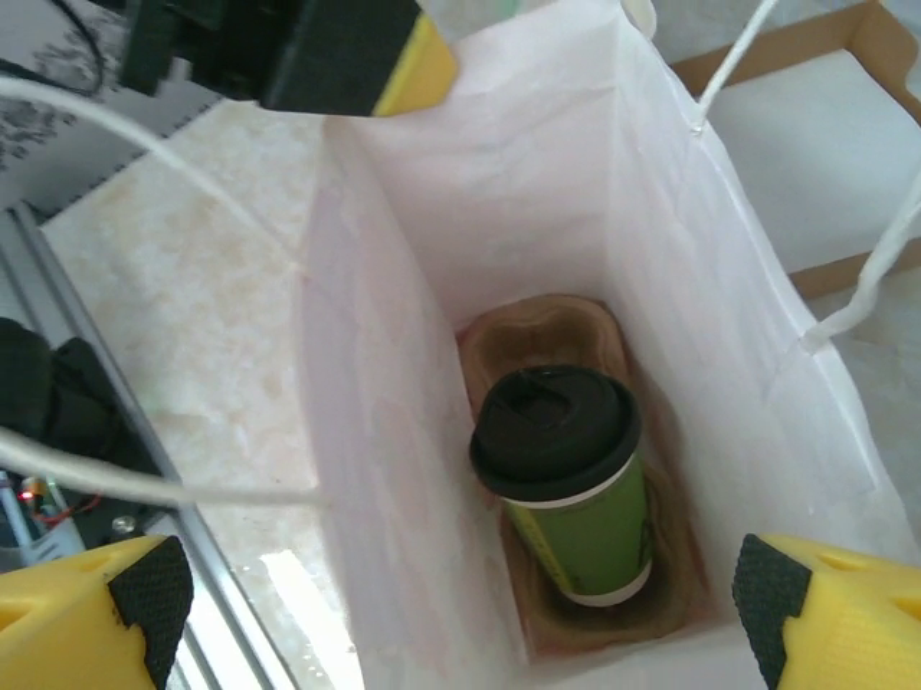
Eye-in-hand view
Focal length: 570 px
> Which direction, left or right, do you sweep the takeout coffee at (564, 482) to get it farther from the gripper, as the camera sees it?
right
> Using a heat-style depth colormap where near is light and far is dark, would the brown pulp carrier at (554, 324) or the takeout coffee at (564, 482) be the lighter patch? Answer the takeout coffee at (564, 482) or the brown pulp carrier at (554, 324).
the takeout coffee
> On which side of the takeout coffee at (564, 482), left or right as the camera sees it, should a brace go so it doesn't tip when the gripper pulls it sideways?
left
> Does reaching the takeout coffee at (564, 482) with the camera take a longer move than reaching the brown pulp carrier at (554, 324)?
no
